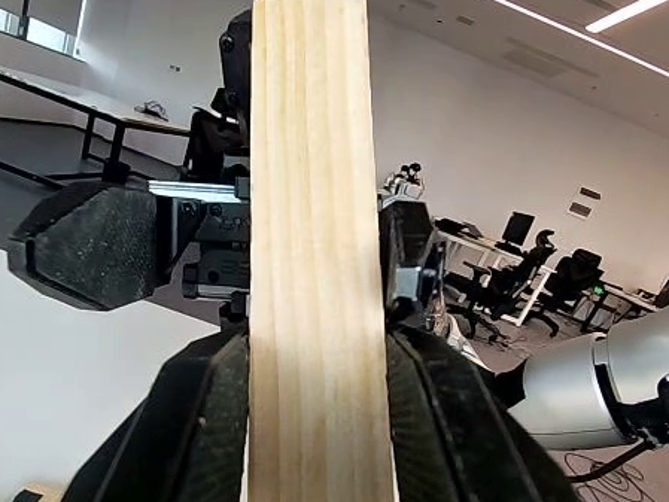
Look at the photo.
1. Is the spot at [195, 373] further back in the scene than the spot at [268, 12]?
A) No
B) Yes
A
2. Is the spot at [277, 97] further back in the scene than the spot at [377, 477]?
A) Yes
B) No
A
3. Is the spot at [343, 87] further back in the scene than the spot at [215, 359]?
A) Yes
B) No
A
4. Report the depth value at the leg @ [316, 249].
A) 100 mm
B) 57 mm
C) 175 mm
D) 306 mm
A
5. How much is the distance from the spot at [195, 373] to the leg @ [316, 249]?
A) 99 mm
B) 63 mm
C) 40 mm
C
